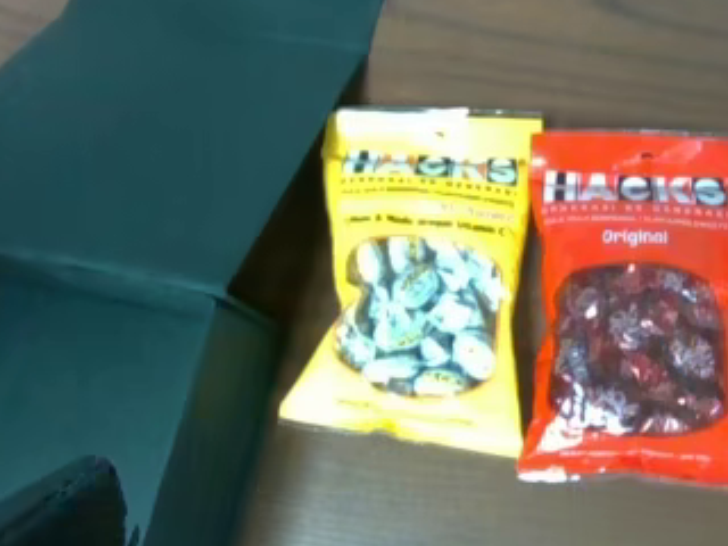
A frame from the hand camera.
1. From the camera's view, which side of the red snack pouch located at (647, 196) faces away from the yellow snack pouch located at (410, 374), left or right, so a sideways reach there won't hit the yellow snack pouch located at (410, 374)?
right
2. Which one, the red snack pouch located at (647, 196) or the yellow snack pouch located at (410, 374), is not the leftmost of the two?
the red snack pouch
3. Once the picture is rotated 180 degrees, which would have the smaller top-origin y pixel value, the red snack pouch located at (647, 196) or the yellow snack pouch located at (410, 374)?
the yellow snack pouch
